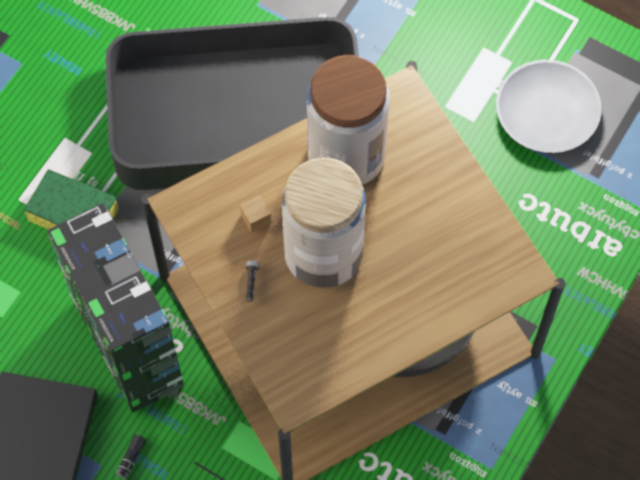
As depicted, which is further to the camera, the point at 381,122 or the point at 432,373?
the point at 432,373

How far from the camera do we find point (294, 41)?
2.065 meters

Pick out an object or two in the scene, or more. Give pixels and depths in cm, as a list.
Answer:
- box [117, 306]: 171.6 cm
- battery [130, 456]: 185.1 cm

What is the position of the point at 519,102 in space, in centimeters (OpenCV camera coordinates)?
(24.5, -16.9, 204.2)

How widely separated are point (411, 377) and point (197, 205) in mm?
335

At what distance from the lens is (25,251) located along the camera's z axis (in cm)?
196.7

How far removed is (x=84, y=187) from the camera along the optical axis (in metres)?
1.964

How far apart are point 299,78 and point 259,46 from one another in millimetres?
65

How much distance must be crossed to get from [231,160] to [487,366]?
1.274 ft

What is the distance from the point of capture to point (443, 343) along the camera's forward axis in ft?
5.547

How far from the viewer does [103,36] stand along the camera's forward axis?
2.085m

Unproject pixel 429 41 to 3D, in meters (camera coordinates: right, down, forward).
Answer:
(0.137, -0.249, 2.082)

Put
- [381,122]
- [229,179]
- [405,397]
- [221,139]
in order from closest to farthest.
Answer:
[381,122]
[229,179]
[405,397]
[221,139]

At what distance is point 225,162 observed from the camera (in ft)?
5.819

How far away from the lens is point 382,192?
1.759 metres

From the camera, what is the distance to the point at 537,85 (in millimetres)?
2050

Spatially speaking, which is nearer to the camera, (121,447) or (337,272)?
(337,272)

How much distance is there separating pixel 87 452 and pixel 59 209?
11.44 inches
